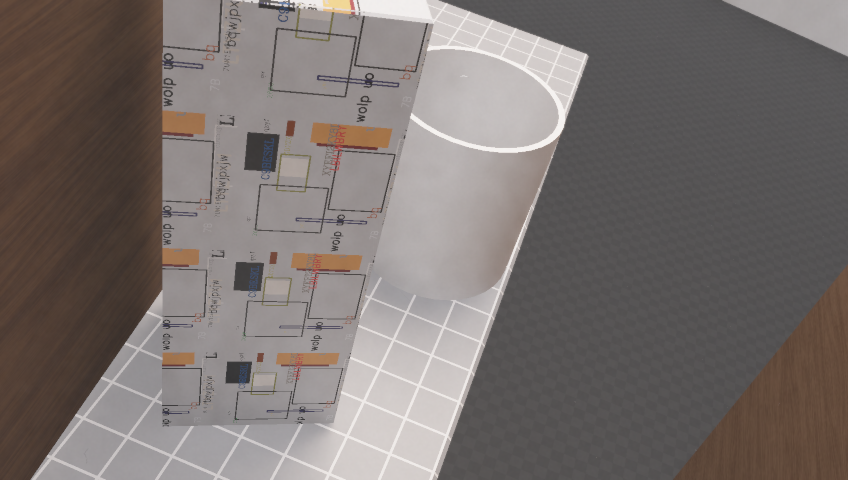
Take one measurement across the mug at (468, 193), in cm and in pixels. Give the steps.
Actual size ≈ 12.7 cm
Endpoints: (442, 299), (503, 58)
Apparent size = √((503 − 442)² + (299 − 58)²) = 249 px
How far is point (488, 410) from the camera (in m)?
1.329
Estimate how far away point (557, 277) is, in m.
1.598
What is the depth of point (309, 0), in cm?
21.4
